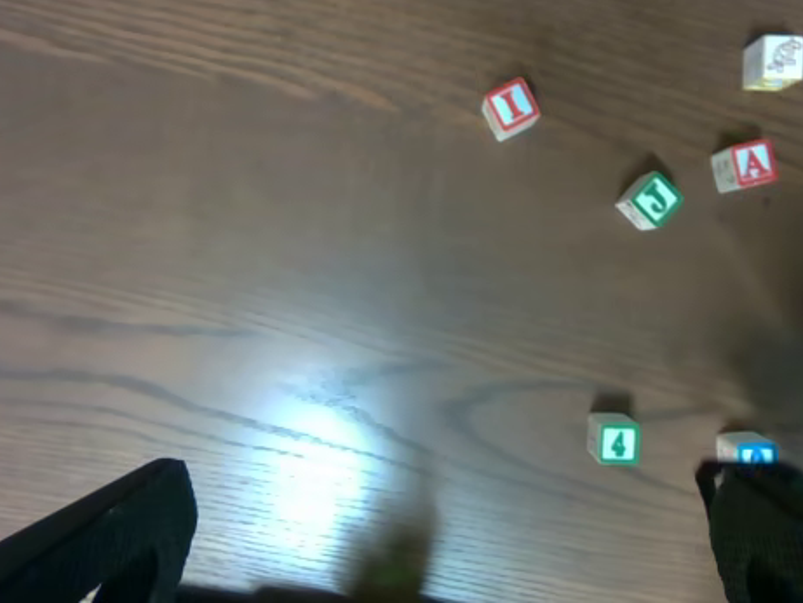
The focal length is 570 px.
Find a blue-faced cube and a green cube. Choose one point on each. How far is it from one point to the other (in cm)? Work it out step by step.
Blue-faced cube: at (744, 447), depth ≈ 41.2 cm
Green cube: at (650, 197), depth ≈ 40.2 cm
Offset in the image plane ≈ 19.5 cm
Depth offset = 41.2 - 40.2 = 1.0 cm
Distance = sqrt(offset in the image plane^2 + depth offset^2) = sqrt(19.5^2 + 1.0^2) = 19.5 cm
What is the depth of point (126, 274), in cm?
42.4
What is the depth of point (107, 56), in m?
0.418
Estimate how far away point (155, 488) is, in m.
0.084
